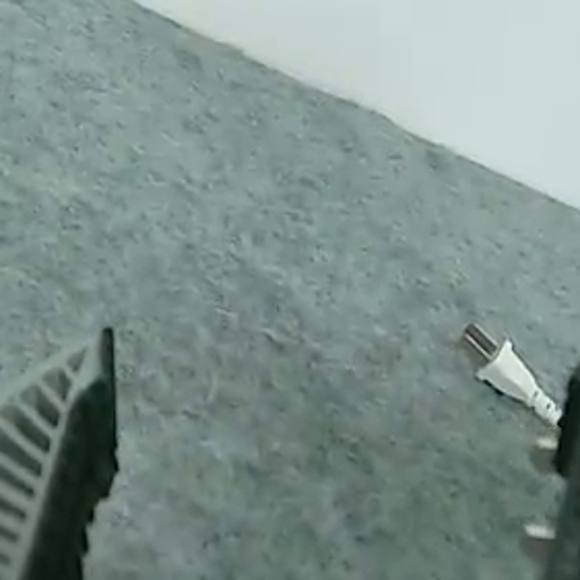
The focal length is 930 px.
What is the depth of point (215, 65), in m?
0.467
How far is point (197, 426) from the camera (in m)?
0.287
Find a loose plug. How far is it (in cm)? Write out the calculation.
Position in the image: (504, 370)
Opposite edges: (469, 325), (537, 416)
Size in pixels = √((537 - 469)² + (416 - 325)²) = 114 px
True size ≈ 4.9 cm
Distance = focal length × true size / size in pixels = 930 × 4.9 / 114 = 40.0 cm
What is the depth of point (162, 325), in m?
0.311
